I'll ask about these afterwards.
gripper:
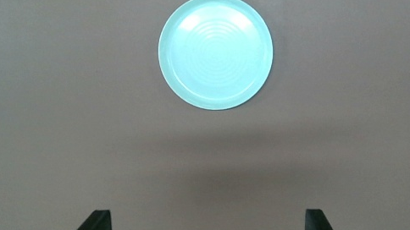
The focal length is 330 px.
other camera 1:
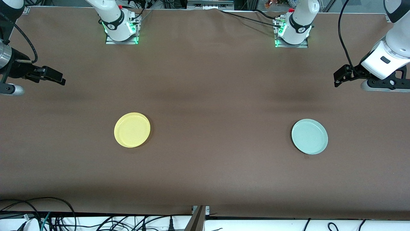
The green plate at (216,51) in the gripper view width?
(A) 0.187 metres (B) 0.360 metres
(A)

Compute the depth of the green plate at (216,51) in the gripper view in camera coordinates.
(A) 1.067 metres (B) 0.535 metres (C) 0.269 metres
(B)

